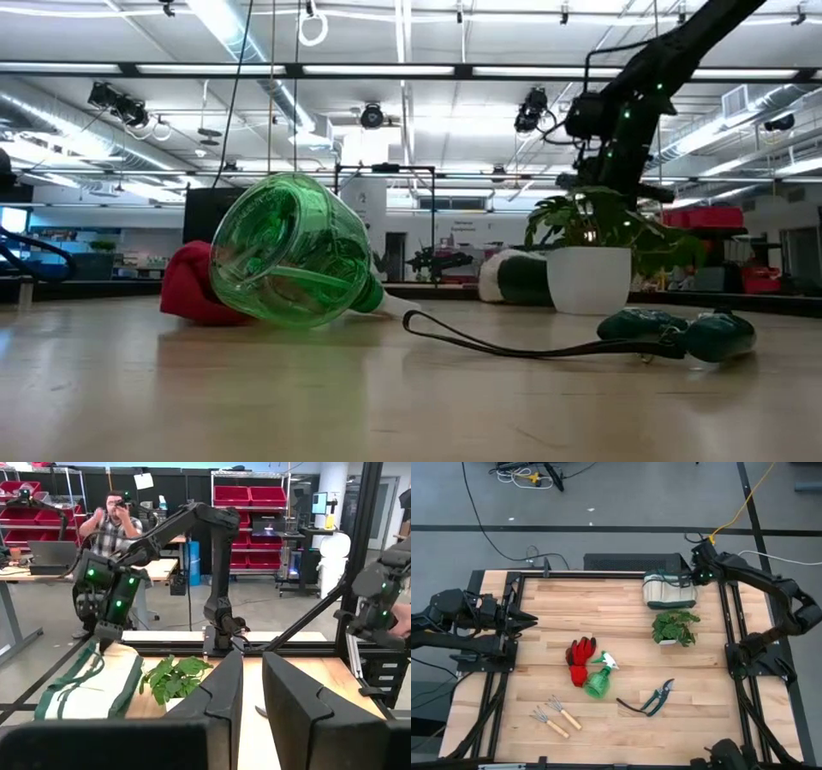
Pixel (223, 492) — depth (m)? 4.15 m
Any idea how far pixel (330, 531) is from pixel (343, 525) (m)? 0.45 m
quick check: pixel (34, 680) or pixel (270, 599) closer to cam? Pixel (34, 680)
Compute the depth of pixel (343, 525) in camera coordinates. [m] 3.73 m
